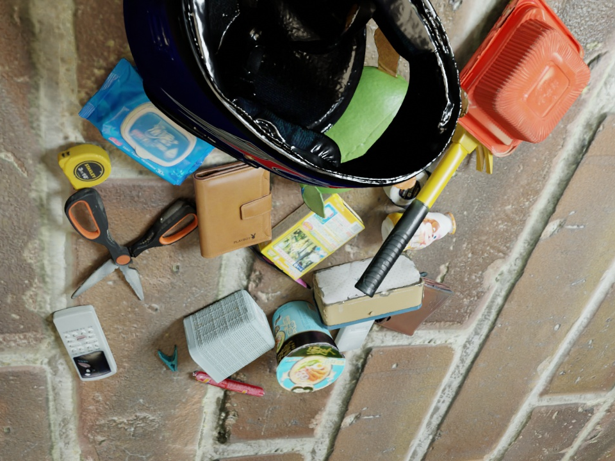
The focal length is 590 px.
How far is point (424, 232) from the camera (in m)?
0.874
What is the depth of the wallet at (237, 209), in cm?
80.2
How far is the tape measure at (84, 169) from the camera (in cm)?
72.3
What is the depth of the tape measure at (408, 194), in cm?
86.7
